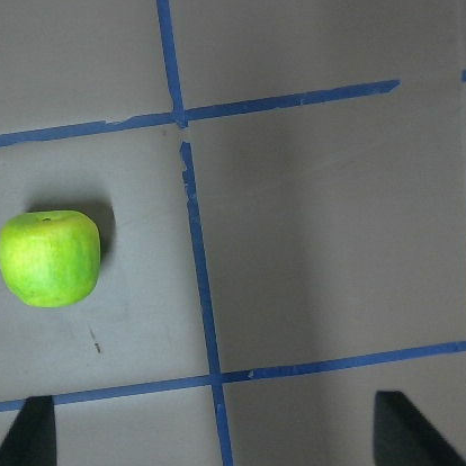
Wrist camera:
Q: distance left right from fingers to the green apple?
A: 103 mm left
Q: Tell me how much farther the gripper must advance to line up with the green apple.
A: roughly 221 mm
